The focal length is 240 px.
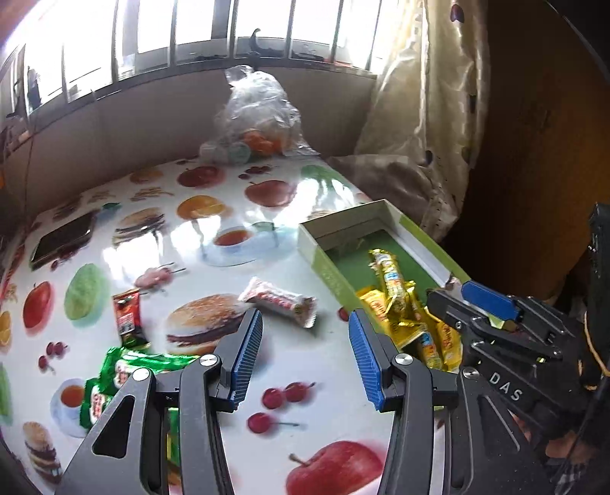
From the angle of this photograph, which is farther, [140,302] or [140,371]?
[140,302]

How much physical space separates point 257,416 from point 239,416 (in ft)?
0.050

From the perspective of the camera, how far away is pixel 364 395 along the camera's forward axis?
17.8 cm

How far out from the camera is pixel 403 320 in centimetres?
18.3

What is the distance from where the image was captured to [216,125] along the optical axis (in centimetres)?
38.6

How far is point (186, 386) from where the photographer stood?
0.061 m

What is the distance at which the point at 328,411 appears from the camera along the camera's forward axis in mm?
166

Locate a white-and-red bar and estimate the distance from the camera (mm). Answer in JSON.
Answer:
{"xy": [280, 301], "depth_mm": 217}

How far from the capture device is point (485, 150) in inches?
19.70

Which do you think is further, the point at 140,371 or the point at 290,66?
the point at 290,66

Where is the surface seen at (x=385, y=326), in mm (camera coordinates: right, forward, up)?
(75, 198, -64)

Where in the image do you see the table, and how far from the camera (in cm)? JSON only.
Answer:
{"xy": [305, 361], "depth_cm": 19.6}

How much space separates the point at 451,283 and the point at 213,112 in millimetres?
565

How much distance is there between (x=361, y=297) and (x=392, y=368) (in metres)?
0.166

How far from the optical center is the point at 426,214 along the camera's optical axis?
57.8 centimetres

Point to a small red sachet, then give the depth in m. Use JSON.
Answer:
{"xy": [128, 318], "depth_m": 0.179}

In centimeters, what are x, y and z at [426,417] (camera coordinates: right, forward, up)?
(3.4, 4.6, -4.4)

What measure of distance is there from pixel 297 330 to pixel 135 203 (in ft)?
1.139

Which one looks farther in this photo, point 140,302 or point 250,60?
point 250,60

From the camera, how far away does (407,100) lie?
543 millimetres
